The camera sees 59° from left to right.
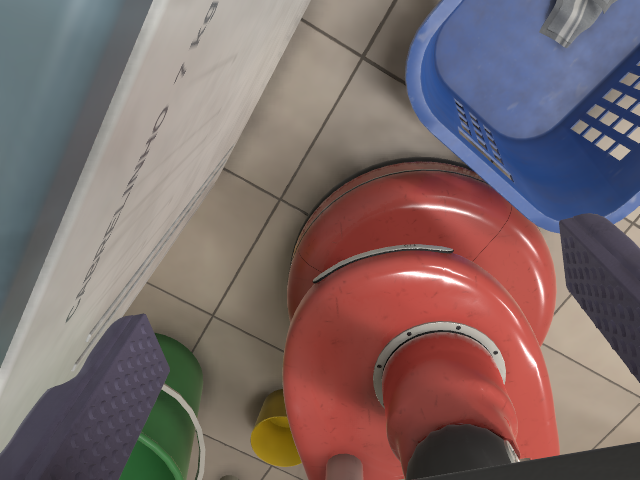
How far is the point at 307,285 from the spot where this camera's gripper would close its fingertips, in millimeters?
811

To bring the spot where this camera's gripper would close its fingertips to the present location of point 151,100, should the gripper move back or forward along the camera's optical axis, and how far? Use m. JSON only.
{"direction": "forward", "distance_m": 0.062}

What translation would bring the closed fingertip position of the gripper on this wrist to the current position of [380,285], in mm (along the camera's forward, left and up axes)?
(522, -64, -38)

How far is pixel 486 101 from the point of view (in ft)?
3.232

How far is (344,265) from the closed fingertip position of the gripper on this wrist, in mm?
545

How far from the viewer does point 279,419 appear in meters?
1.281

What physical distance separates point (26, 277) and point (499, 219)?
32.21 inches

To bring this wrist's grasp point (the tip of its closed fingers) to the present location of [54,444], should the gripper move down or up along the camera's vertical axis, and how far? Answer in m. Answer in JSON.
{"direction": "down", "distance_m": 0.024}

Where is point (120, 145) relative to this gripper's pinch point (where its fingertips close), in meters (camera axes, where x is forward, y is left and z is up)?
(0.053, 0.080, 0.050)

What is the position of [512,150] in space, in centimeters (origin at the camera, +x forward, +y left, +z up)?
(96.1, -32.9, 15.3)

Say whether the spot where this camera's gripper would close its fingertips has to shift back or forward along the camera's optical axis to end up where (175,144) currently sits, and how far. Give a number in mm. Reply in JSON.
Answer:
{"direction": "forward", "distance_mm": 177}

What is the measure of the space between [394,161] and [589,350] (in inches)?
23.54

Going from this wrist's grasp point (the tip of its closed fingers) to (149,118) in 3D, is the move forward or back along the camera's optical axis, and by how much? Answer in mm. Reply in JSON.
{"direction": "forward", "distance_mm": 75}

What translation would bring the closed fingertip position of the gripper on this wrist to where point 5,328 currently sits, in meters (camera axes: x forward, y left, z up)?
(0.033, 0.111, -0.013)

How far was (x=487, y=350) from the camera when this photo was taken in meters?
0.688

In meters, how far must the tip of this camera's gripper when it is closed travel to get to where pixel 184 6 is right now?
0.115

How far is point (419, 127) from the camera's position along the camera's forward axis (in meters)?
1.012

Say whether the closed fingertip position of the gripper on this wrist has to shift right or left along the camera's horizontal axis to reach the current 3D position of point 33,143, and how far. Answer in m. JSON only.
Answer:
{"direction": "left", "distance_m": 0.080}

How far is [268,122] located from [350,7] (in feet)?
0.789

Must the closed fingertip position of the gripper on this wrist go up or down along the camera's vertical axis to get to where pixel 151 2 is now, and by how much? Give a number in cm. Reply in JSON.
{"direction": "up", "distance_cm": 8.1}
